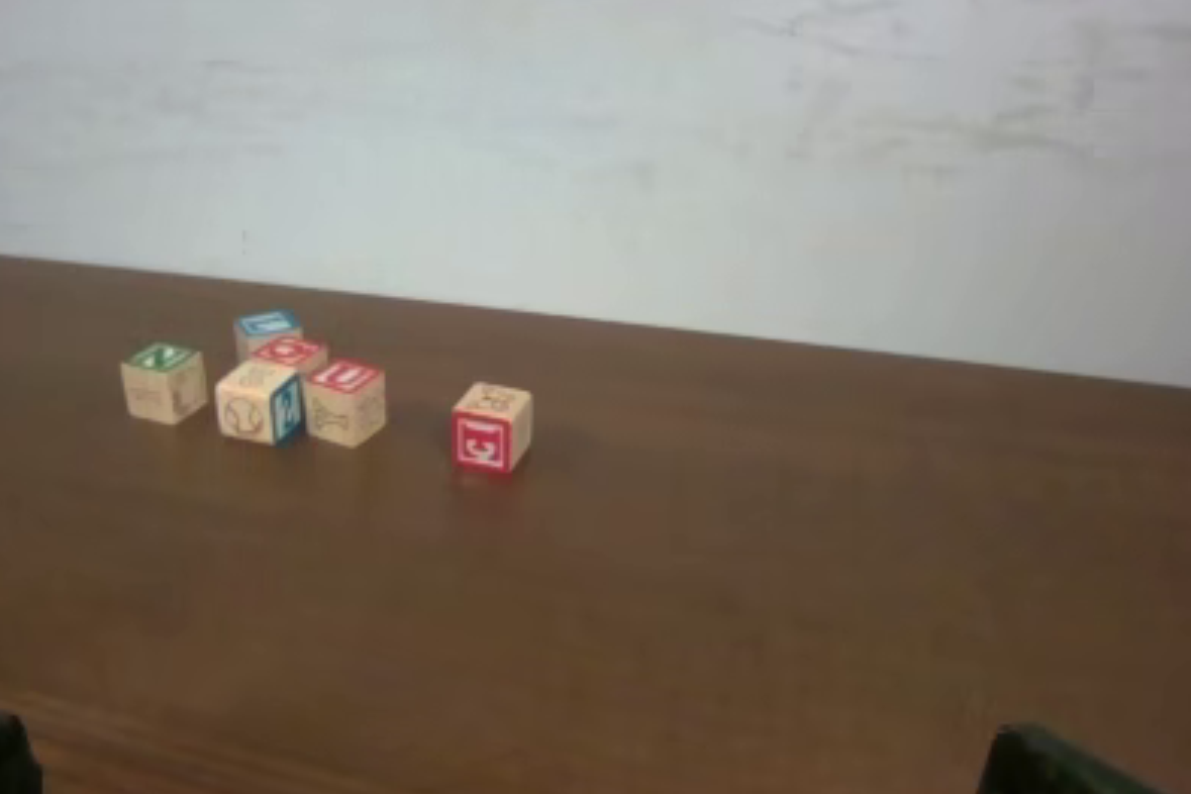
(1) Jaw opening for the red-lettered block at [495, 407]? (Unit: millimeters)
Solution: 38 millimeters
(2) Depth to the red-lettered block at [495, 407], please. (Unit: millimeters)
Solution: 473 millimeters
